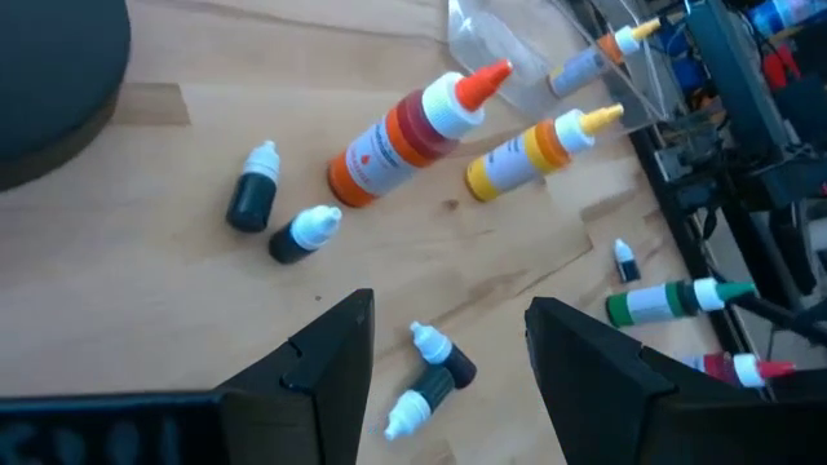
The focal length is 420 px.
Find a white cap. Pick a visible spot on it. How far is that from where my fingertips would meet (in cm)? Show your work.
Where the fingertips would meet: at (456, 309), depth ≈ 11.0 cm
White cap: at (434, 346), depth ≈ 24.0 cm
Ahead = object depth - fingertip depth = 24.0 - 11.0 = 13.0 cm
Right of the fingertips ≈ 0.0 cm
Down from the fingertips ≈ 4.4 cm
Total distance = sqrt(ahead^2 + right^2 + down^2) = sqrt(13.0^2 + 0.0^2 + 4.4^2) = 13.7 cm
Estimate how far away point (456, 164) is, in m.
0.333
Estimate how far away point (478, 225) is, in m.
0.327
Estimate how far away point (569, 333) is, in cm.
8.2
